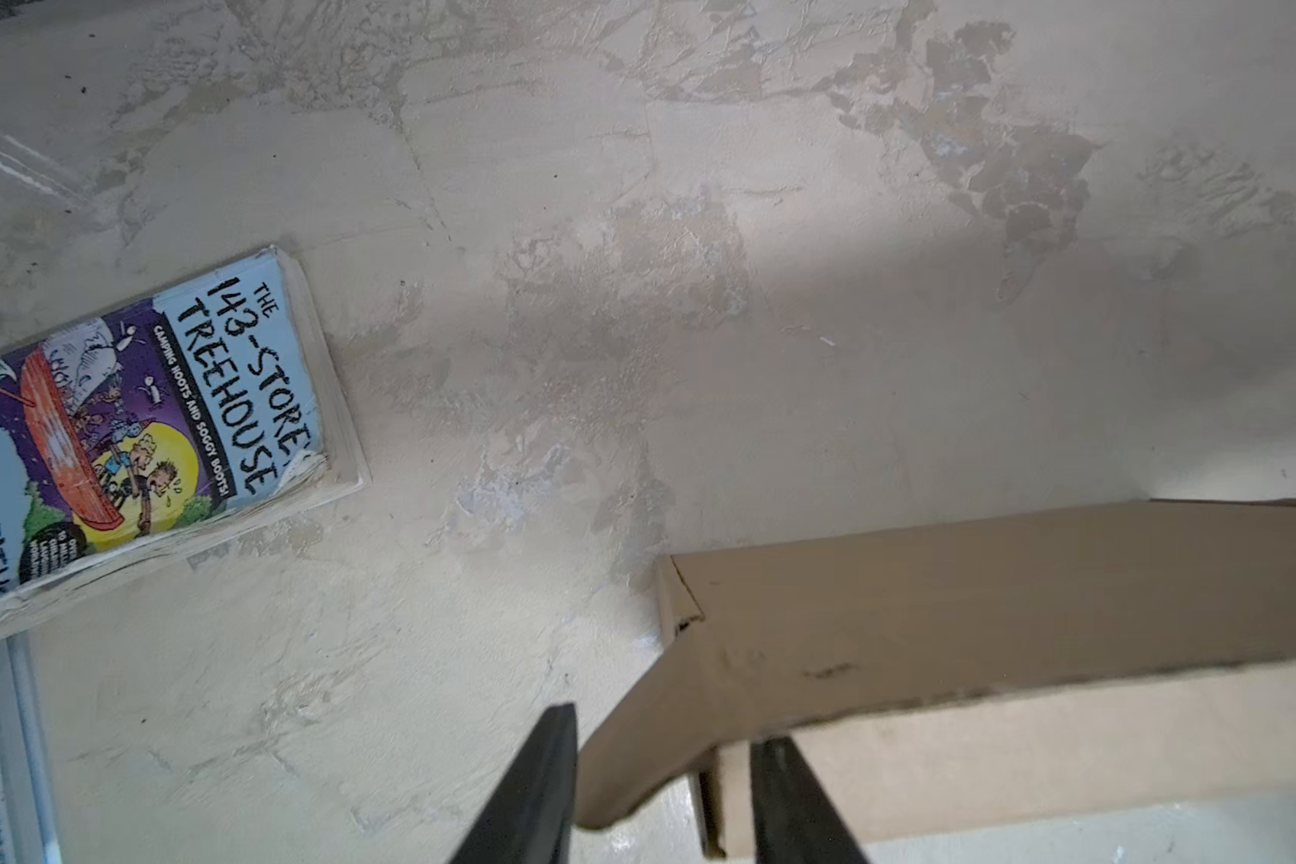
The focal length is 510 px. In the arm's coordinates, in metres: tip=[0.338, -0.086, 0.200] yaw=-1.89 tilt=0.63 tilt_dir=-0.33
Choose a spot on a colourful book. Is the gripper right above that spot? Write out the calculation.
Colourful book: at (137, 443)
Going straight down, the gripper lands at: (649, 601)
Offset right in the image ≈ -0.254 m
Offset up in the image ≈ 0.076 m
Image right, in the arm's axes = (cos(yaw), sin(yaw)) = (cos(-1.89), sin(-1.89)) = (-0.314, -0.949)
Image up, in the arm's axes = (-sin(yaw), cos(yaw)) = (0.949, -0.314)
Move = offset right · image right + offset up · image up = -0.254 · (-0.314, -0.949) + 0.076 · (0.949, -0.314) = (0.152, 0.217) m
Target = tip + move = (0.338, -0.086) + (0.152, 0.217) = (0.490, 0.131) m
Distance to move = √(0.152² + 0.217²) = 0.265 m
Lined up (within 0.02 m)? 0.265 ≥ 0.02, so no
